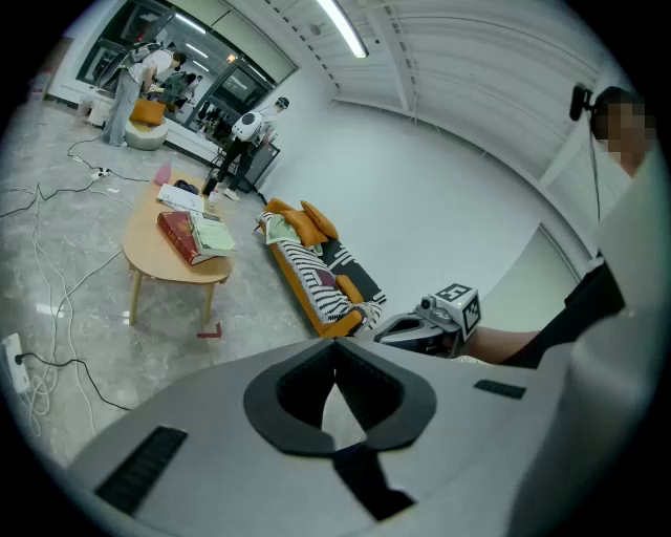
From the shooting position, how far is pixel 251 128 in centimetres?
161.5

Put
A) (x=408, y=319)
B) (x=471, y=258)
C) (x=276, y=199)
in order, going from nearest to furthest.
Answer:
(x=408, y=319) < (x=471, y=258) < (x=276, y=199)

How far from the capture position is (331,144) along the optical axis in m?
2.430

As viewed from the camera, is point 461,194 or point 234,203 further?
point 234,203

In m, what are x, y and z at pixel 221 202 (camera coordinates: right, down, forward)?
(-1.540, -0.840, 1.855)

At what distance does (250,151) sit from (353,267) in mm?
2381

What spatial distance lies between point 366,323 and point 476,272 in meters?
1.192

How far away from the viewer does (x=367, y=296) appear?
1.615m

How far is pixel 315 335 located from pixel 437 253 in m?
1.450

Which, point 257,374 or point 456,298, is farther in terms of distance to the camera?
point 456,298

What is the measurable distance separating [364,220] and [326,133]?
2123 mm

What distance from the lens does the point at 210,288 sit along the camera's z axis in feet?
2.115

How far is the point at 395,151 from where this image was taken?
183.3cm

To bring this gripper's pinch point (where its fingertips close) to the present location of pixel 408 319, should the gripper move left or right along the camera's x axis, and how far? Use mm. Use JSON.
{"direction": "right", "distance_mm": 135}

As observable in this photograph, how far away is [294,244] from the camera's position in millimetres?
1601

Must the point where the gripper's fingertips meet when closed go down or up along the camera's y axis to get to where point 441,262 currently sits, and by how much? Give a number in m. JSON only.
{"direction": "up", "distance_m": 0.061}

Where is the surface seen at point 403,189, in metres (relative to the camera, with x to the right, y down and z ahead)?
(0.845, -0.897, 1.720)

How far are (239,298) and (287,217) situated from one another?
3.310 ft

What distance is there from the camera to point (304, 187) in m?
2.532

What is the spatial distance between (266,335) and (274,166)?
3.448 metres

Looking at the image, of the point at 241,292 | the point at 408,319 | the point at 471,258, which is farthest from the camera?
the point at 471,258

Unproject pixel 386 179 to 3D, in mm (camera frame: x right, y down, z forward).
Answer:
(686, -1078, 1847)

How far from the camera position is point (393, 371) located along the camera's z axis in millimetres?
62

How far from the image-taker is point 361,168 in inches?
81.11

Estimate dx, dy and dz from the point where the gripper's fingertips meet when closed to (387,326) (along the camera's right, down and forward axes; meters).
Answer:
(0.091, 0.062, 0.158)

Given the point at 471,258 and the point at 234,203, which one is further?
the point at 234,203

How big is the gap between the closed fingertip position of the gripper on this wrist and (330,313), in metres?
1.116
